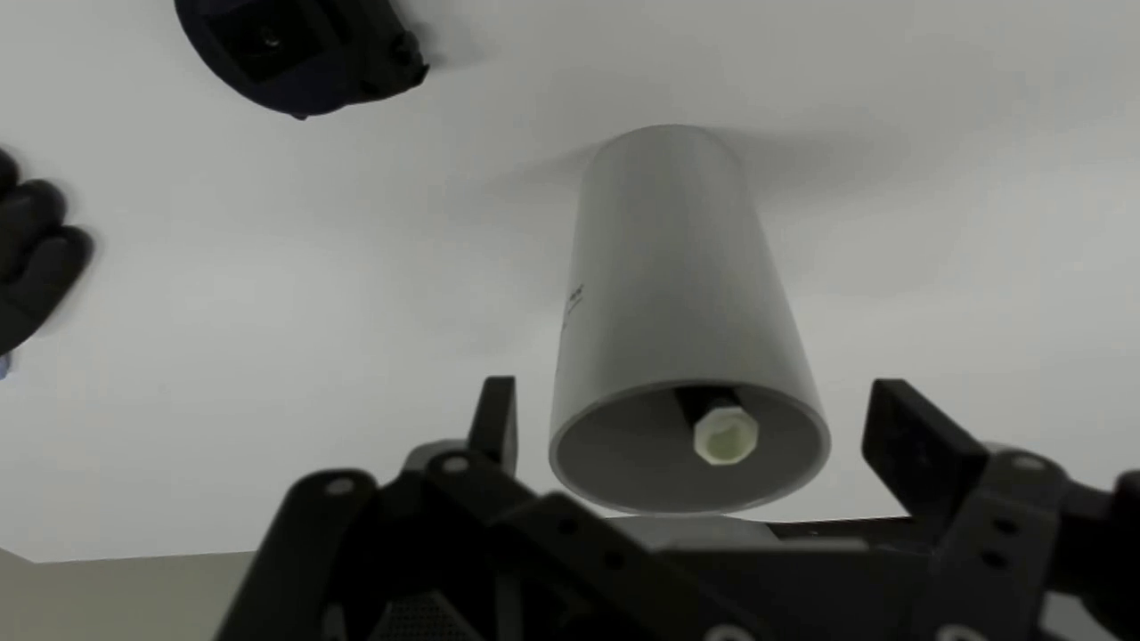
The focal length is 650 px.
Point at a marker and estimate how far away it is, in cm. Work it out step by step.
Location: (726, 434)
Edge pixels: (708, 387), (735, 464)
Size in pixels = √((735 − 708)² + (464 − 387)²) = 82 px
Actual size ≈ 2.1 cm
Depth = focal length × actual size / size in pixels = 650 × 2.1 / 82 = 16.6 cm
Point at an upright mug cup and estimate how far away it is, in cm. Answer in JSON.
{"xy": [668, 285], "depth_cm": 19.7}
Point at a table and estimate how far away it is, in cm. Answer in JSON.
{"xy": [356, 427], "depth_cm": 44.4}
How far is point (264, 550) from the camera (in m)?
0.094
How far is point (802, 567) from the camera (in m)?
0.092
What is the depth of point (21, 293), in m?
0.318
